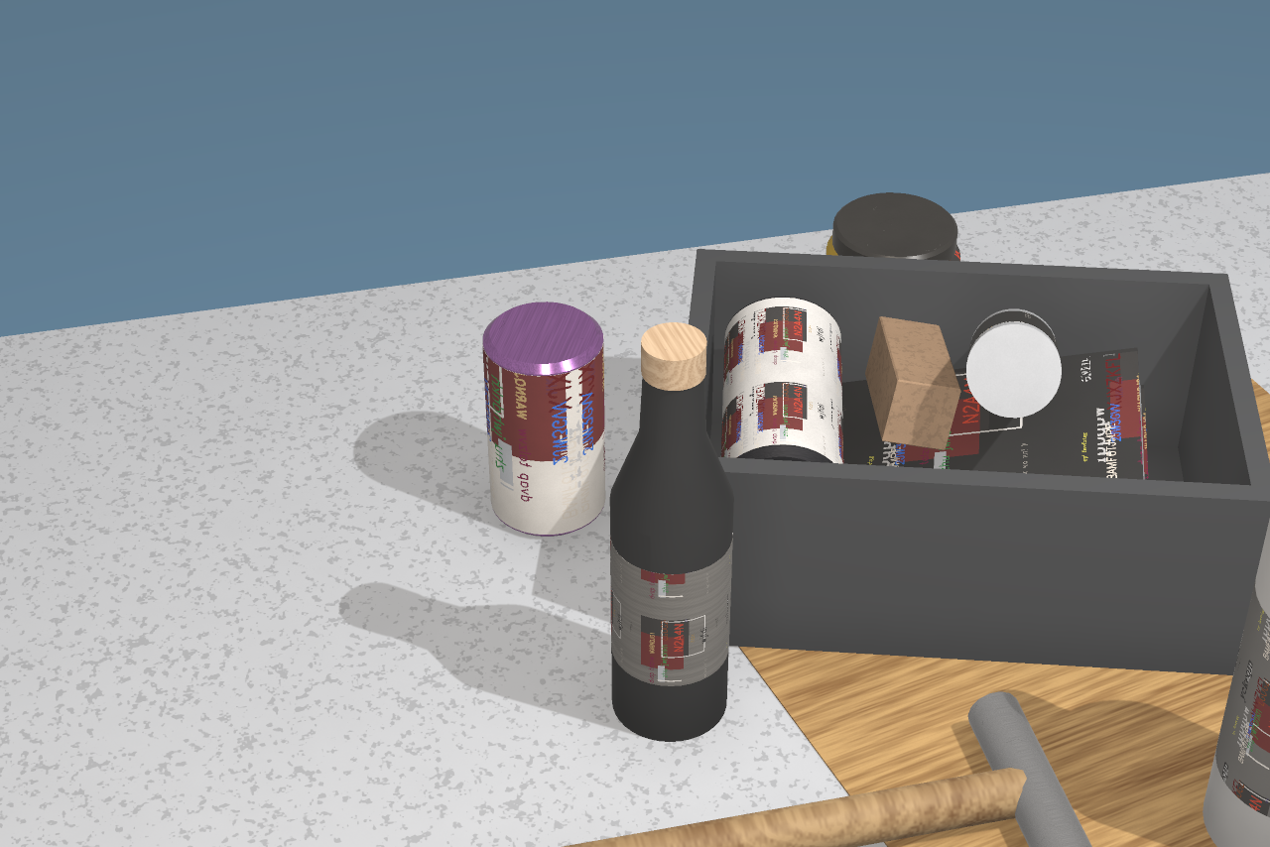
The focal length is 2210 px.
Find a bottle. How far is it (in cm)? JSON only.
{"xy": [671, 551], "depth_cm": 105.0}
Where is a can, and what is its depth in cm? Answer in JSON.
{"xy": [783, 383], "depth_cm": 118.9}
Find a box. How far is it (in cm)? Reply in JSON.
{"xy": [912, 383], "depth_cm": 115.5}
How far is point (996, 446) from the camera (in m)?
1.21
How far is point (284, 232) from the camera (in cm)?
301.8
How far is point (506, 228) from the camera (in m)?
3.03
